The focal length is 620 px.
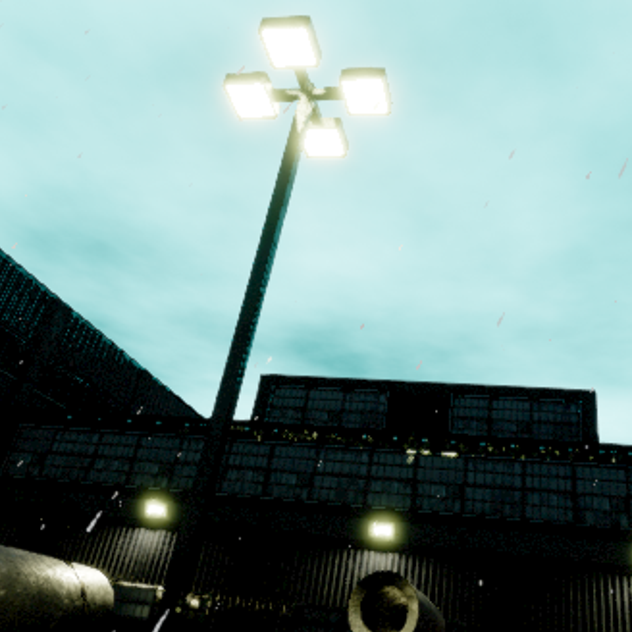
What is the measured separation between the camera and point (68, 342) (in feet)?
102

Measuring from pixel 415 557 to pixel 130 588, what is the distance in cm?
710

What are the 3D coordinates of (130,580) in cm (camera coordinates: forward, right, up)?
(1610, -441, -647)

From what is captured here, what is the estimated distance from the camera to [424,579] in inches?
557

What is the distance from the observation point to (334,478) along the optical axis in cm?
1604

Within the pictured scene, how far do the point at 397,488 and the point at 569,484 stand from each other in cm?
421

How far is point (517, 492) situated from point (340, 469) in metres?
4.52

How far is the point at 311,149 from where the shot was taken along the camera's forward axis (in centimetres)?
1017

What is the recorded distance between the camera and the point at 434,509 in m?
15.0

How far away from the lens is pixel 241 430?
17256 millimetres

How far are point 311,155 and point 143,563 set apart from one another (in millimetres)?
11359

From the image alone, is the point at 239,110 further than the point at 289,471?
No

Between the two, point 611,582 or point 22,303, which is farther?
point 22,303

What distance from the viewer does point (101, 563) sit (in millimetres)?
16520

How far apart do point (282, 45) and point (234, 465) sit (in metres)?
11.5

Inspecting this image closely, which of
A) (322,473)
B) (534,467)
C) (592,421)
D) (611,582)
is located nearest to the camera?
(611,582)

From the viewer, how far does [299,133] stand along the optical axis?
28.8 feet

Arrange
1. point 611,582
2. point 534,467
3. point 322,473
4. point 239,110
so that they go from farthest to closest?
point 322,473 → point 534,467 → point 611,582 → point 239,110

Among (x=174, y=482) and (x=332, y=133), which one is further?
(x=174, y=482)

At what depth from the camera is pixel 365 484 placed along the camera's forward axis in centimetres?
1574

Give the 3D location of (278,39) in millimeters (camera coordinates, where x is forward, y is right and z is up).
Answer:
(8404, -464, 3745)

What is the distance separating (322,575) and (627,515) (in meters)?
7.29

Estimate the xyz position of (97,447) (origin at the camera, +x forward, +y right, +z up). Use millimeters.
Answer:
(18363, -5928, -3652)
